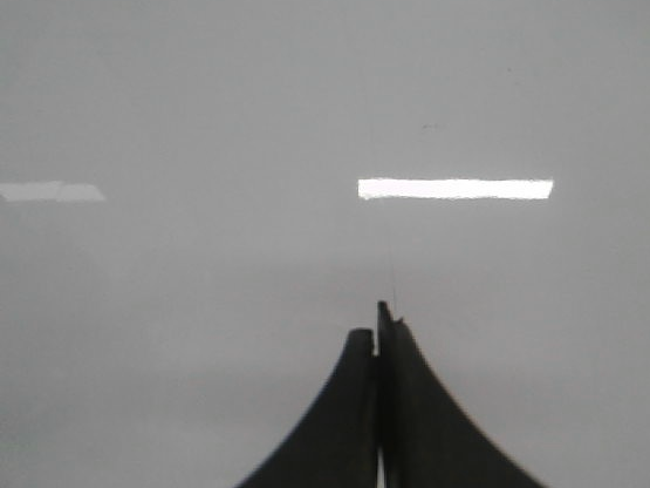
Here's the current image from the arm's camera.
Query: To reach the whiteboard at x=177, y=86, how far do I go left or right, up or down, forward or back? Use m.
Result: left 0.114 meters / up 0.023 meters / forward 0.232 meters
